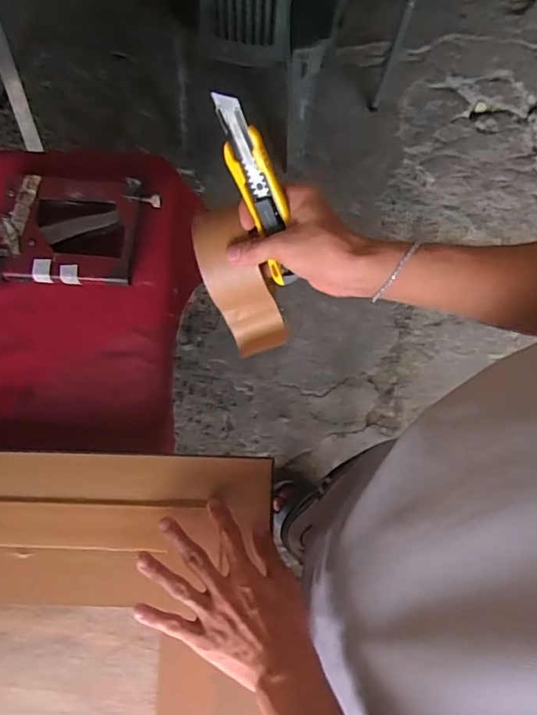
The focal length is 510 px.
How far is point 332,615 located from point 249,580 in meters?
0.07

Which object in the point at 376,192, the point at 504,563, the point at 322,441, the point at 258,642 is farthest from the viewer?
the point at 376,192

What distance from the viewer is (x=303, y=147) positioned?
57.39 inches

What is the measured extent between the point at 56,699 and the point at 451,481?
15.85 inches

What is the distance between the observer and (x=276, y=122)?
4.502 ft

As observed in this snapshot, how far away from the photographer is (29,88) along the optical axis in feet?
4.90

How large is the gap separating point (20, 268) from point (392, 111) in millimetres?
1394

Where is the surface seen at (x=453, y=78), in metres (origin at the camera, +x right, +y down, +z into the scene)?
(0.592, -0.895, 1.657)

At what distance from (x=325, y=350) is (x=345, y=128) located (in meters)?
0.70

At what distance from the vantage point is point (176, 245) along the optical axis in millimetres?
615

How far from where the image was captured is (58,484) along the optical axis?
1.629 ft

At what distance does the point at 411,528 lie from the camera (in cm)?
32.8

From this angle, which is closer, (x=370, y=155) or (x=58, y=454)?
(x=58, y=454)

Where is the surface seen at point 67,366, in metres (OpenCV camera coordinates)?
(-0.220, 0.010, 0.557)

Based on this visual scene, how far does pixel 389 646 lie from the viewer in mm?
319

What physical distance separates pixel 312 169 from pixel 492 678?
1.45 m

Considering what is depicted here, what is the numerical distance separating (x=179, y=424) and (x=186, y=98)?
84.0 centimetres

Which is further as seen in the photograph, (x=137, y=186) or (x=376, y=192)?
(x=376, y=192)

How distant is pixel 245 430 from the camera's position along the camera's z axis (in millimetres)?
1301

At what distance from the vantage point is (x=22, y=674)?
453mm

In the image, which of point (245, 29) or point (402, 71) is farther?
point (402, 71)

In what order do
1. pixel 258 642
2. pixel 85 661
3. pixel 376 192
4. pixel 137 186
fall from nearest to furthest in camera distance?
pixel 258 642
pixel 85 661
pixel 137 186
pixel 376 192

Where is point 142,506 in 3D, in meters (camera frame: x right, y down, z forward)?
(-0.122, 0.144, 0.494)
